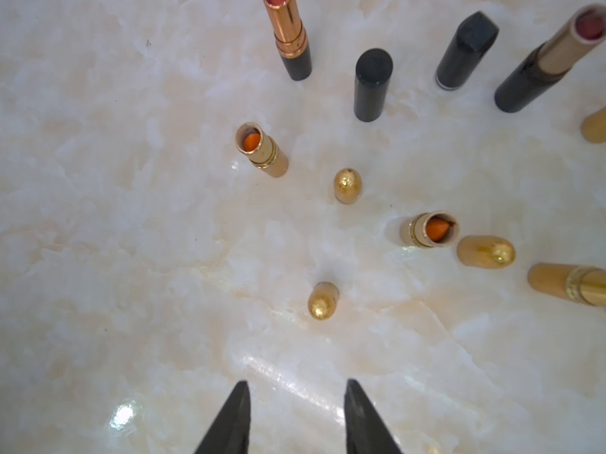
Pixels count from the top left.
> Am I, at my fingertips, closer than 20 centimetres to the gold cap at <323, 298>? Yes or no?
Yes.
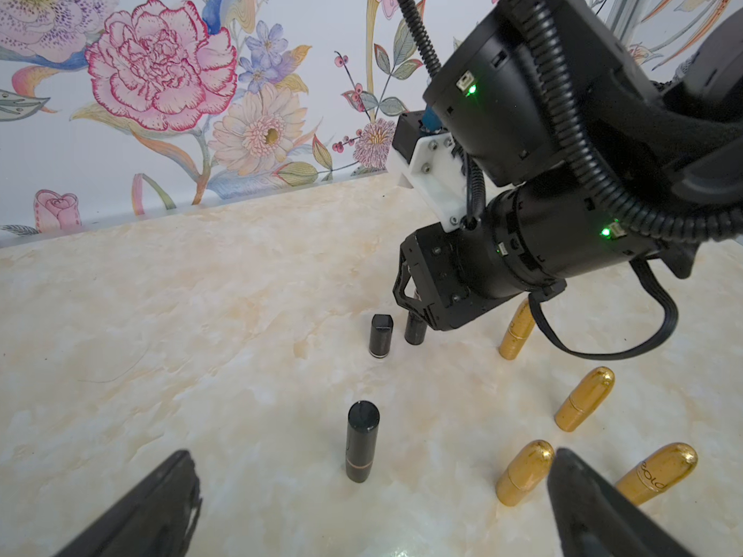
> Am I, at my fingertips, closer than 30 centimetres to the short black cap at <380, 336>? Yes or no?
Yes.
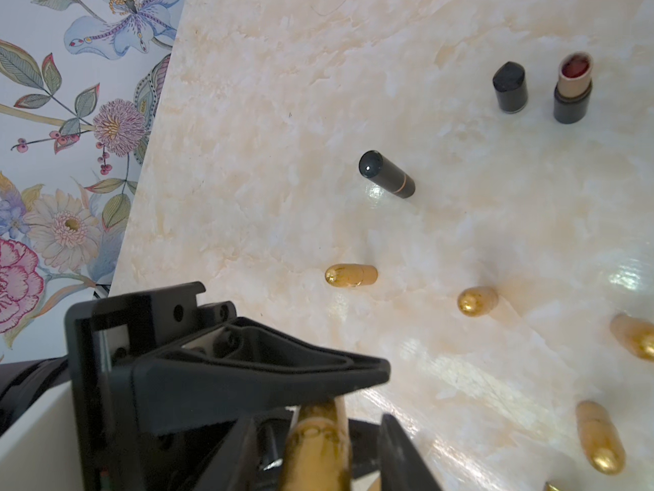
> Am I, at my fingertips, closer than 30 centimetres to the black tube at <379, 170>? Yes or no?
Yes.
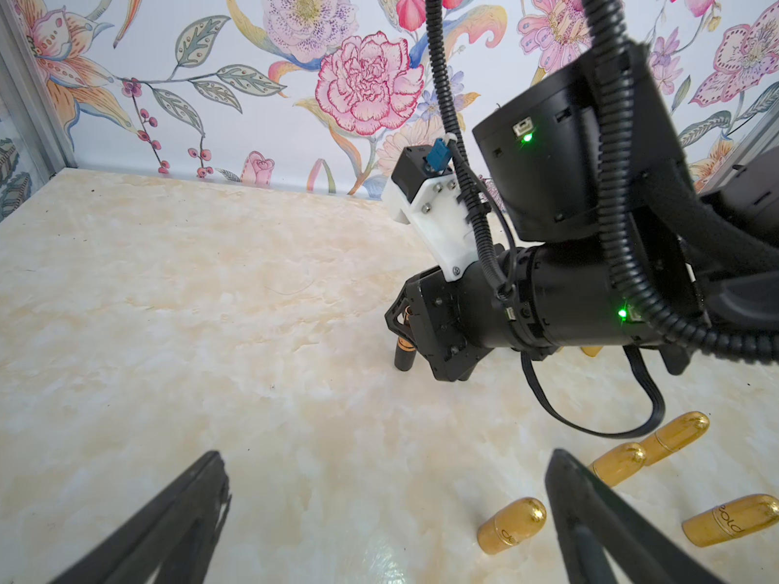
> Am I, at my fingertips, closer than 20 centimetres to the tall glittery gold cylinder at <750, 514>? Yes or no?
No.
